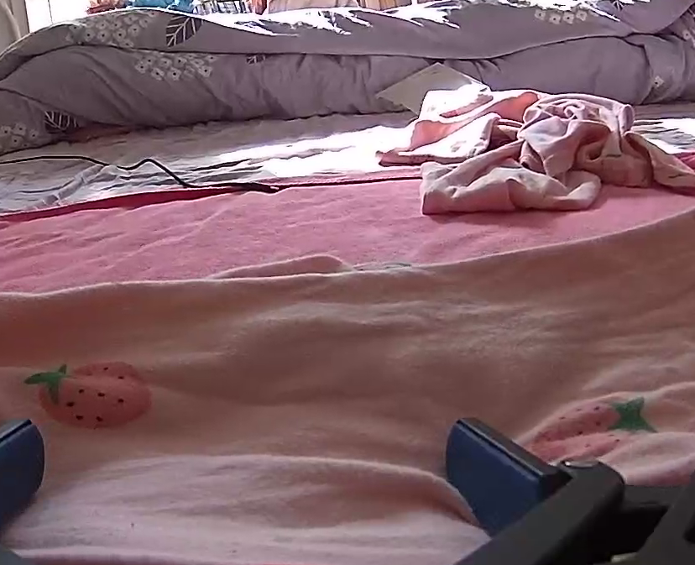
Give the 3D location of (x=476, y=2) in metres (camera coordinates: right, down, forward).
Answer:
(0.268, -0.542, 1.133)

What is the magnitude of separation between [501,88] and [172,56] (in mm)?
593

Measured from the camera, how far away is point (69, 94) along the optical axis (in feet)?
3.320

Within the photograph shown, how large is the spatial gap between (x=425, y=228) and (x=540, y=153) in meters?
0.176

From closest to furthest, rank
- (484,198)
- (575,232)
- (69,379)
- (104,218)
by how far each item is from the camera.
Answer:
1. (69,379)
2. (575,232)
3. (484,198)
4. (104,218)

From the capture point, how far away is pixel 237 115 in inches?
42.10

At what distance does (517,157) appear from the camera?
566 millimetres

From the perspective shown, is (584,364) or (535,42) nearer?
(584,364)

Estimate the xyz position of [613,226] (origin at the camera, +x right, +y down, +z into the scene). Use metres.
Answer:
(0.179, -0.036, 0.392)

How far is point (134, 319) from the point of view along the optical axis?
0.560ft

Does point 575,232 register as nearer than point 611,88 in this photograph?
Yes

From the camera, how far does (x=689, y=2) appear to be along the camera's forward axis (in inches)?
43.88

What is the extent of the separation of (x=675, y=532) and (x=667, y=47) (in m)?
1.293

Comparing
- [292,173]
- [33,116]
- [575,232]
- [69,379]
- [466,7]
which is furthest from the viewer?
[466,7]

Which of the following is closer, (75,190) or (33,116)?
(75,190)

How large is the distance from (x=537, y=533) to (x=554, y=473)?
0.94 inches

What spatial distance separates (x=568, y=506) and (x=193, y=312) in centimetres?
12.2

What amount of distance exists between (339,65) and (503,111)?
410 millimetres

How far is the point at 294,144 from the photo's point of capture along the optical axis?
2.716ft

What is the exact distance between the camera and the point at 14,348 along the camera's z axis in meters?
0.162

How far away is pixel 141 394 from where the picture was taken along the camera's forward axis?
15.2 centimetres

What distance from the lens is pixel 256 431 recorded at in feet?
0.483

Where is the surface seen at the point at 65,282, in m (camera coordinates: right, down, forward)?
(-0.166, 0.000, 0.346)
